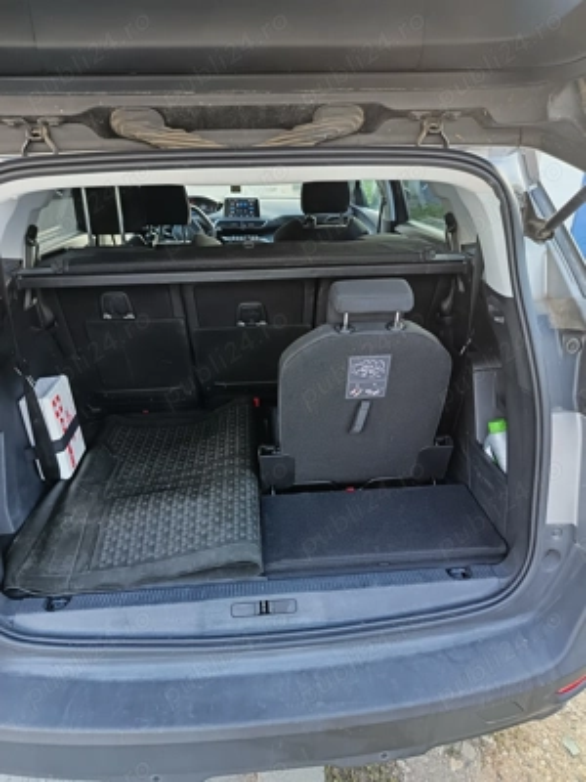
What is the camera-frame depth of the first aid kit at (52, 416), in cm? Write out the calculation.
Edge pixels: (40, 377), (67, 480)
True size across the view ≈ 29.3 cm
Size in the image = sqrt((67 - 40)^2 + (480 - 377)^2) = 106 px
Focal length ≈ 540 px
Depth = focal length * true size / size in the image = 540 * 29.3 / 106 = 149.3 cm
